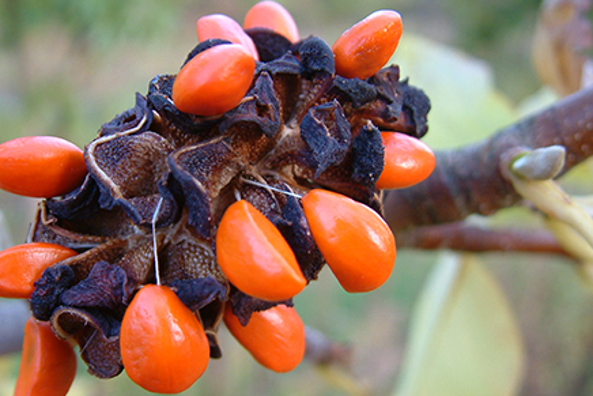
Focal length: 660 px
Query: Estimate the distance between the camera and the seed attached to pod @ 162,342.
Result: About 2.3 inches.
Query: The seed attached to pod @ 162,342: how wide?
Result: About 0.3 inches.
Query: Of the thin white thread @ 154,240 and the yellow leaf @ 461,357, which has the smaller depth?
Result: The thin white thread.
